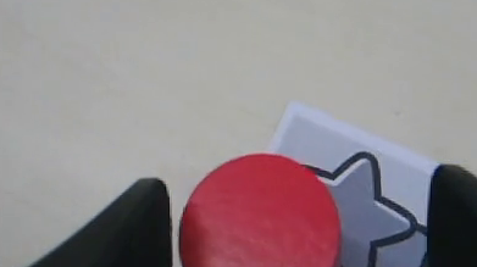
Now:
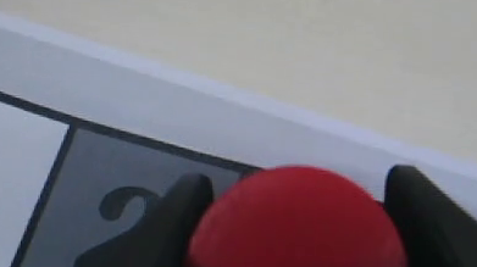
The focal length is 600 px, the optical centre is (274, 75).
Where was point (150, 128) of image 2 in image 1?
out of view
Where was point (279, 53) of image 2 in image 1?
out of view
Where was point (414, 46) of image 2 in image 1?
out of view
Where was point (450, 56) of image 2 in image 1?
out of view
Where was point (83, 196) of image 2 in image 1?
out of view
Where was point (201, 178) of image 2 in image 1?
on the gripper
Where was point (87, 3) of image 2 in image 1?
out of view
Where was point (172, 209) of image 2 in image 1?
on the gripper
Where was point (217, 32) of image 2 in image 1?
out of view
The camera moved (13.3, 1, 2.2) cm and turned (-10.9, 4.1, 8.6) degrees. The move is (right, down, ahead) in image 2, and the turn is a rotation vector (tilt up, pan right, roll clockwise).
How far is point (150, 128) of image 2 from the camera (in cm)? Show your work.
In image 1: out of view, so can't triangulate
Depth ≈ 15.3 cm
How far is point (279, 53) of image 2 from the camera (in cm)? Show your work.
In image 1: out of view, so can't triangulate
Depth ≈ 15.5 cm
